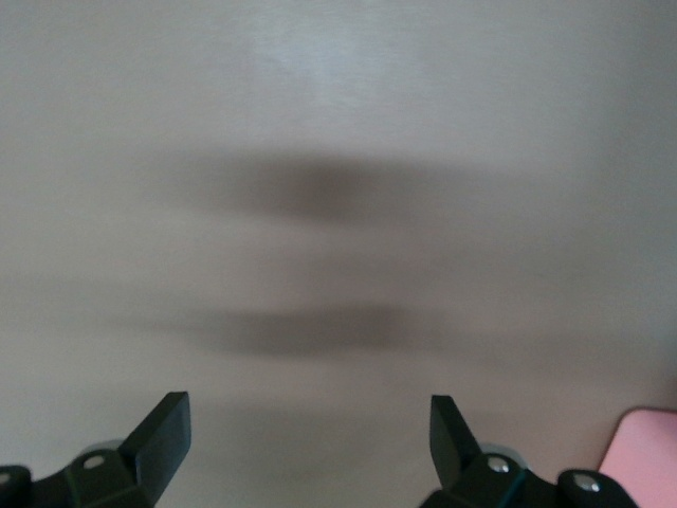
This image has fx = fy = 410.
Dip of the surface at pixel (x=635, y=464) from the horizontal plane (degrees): 86
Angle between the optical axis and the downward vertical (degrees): 18
